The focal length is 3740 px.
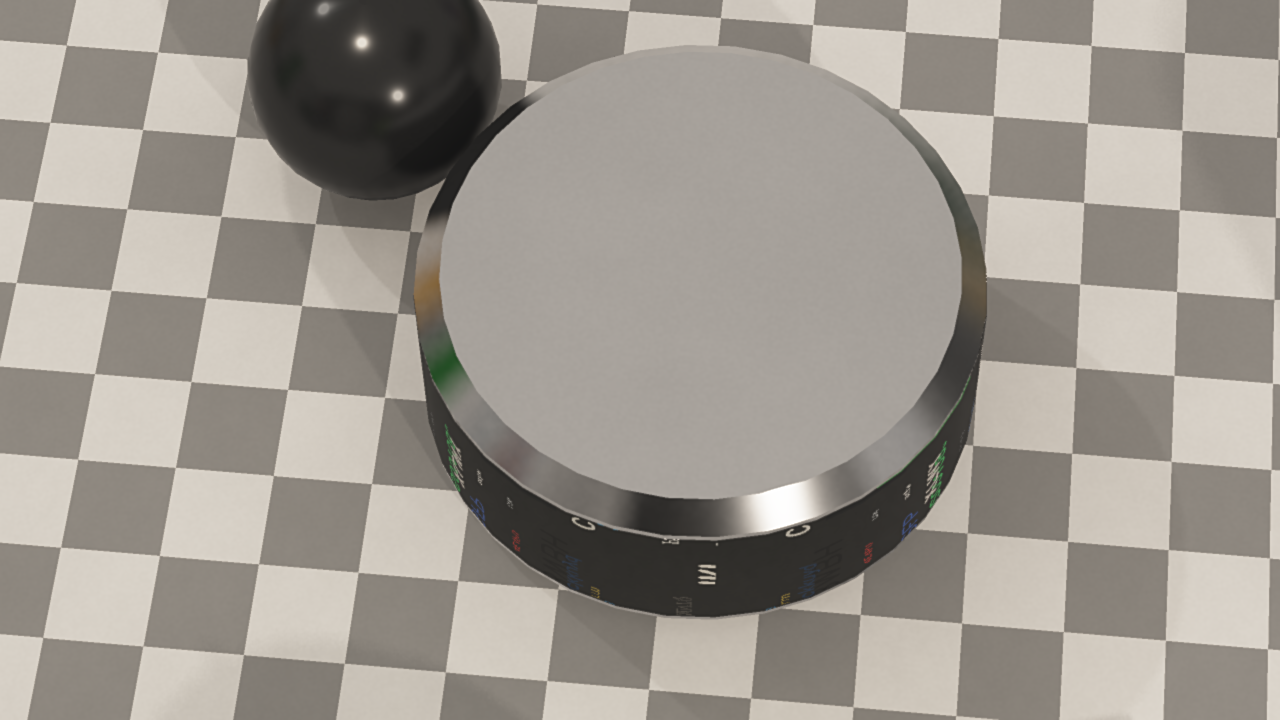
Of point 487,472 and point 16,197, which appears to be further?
point 16,197

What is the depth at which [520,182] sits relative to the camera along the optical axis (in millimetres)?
559

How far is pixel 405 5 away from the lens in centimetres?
57.0

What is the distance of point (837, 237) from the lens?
55.3 cm

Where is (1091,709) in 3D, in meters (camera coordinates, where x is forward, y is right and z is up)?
(0.554, 0.067, -0.052)

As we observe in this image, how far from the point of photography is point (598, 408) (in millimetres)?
540

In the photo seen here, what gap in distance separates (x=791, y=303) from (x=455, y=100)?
0.065 m

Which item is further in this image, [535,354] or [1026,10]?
[1026,10]

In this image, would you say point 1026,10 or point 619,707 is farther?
point 1026,10

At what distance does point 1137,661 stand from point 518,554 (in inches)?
3.69

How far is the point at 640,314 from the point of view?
547 millimetres

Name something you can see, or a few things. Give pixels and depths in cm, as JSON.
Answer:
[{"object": "can", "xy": [700, 330], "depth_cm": 54.6}]

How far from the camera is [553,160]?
561mm

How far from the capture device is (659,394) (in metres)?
0.541

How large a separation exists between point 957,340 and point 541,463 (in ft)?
0.209

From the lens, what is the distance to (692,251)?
0.553m

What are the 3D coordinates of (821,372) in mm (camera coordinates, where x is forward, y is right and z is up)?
(542, 26, -2)
